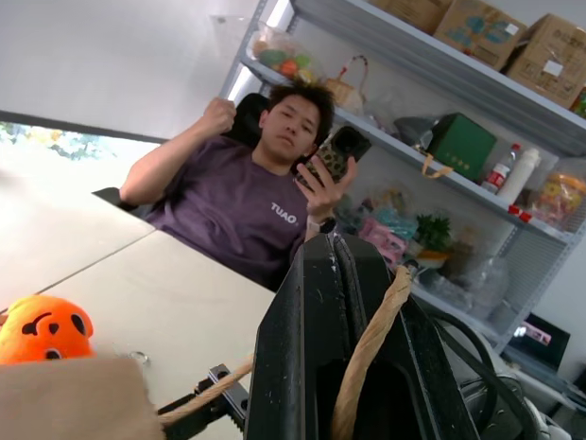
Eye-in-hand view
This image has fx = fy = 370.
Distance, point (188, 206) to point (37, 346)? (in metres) 0.681
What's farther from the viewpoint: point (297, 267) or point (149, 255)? point (149, 255)
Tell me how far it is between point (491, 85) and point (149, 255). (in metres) 1.351
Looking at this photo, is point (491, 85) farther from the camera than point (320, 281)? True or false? True
